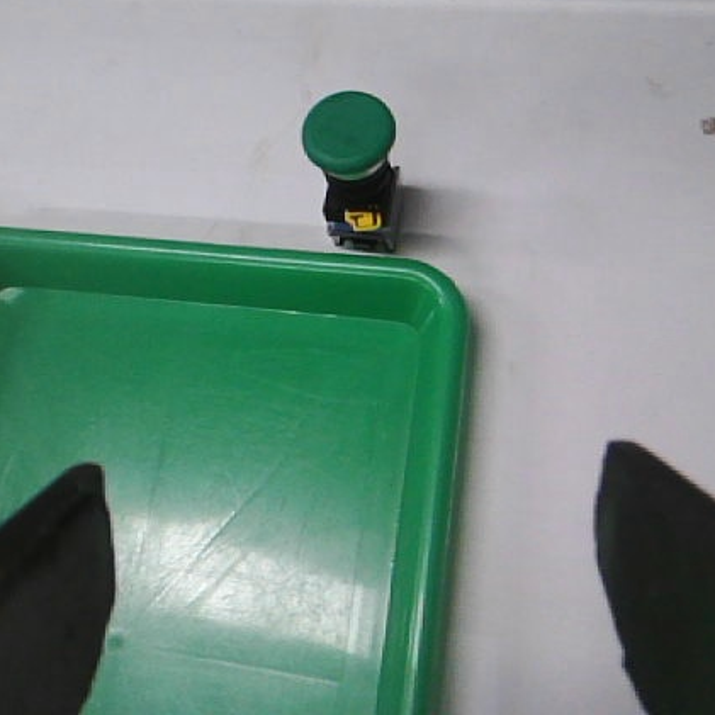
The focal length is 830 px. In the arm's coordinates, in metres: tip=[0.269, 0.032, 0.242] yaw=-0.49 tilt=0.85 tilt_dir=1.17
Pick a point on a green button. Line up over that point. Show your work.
Green button: at (354, 174)
Going straight down, the gripper lands at: (428, 647)
Error right in the image ~ -0.017 m
Error up in the image ~ 0.169 m
Image right, in the arm's axes = (cos(yaw), sin(yaw)) = (cos(-0.49), sin(-0.49)) = (0.882, -0.471)
Image up, in the arm's axes = (-sin(yaw), cos(yaw)) = (0.471, 0.882)
Move = error right * image right + error up * image up = -0.017 * (0.882, -0.471) + 0.169 * (0.471, 0.882) = (0.065, 0.157) m
Target = tip + move = (0.269, 0.032) + (0.065, 0.157) = (0.334, 0.189) m
Length of the move = sqrt(0.065**2 + 0.157**2) = 0.170 m
Lined up before moving (within 0.02 m)? 0.170 >= 0.02, so no
